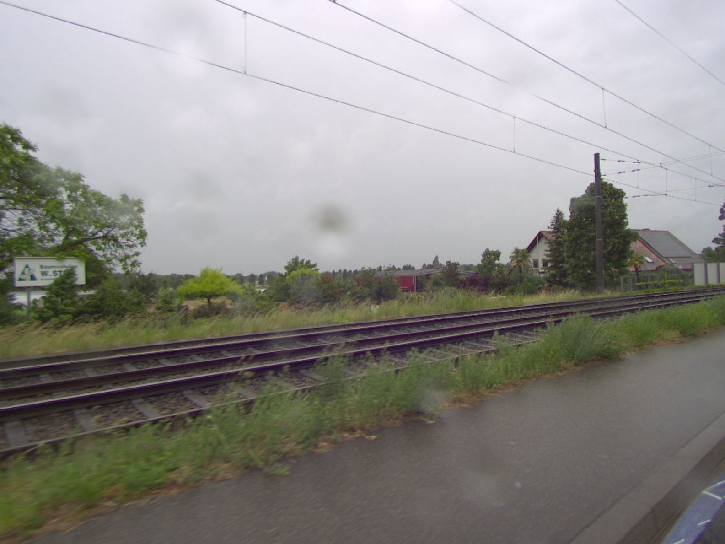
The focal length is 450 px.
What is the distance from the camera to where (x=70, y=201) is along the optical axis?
69.7 ft

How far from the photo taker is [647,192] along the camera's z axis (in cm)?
2696

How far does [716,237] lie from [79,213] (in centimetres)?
7861

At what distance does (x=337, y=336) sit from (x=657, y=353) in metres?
7.11

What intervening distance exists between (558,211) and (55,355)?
45.4m

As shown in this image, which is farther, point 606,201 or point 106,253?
point 606,201

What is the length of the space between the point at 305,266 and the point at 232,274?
48.1ft

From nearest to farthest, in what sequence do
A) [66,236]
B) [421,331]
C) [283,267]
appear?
[421,331]
[66,236]
[283,267]

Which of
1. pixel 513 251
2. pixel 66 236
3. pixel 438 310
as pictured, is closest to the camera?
pixel 438 310

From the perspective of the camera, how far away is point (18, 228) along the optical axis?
22.9 m

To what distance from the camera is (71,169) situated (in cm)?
2122

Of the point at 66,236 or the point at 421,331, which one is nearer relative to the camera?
the point at 421,331

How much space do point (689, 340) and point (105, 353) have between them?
11.7 m

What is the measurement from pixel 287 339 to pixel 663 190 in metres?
25.1

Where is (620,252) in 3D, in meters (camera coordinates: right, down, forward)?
(18.03, -1.28, 32.21)

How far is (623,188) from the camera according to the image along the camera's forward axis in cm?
3205

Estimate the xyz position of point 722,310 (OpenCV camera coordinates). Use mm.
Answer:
(8451, 875, 10847)

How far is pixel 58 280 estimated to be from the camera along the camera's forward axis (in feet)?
61.1

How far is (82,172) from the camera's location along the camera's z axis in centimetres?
2172

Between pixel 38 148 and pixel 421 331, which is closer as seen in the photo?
pixel 421 331

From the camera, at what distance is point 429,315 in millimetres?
16233

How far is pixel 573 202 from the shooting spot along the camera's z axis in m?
33.4

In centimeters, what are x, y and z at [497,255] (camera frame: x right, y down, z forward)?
(1486, -167, 5016)
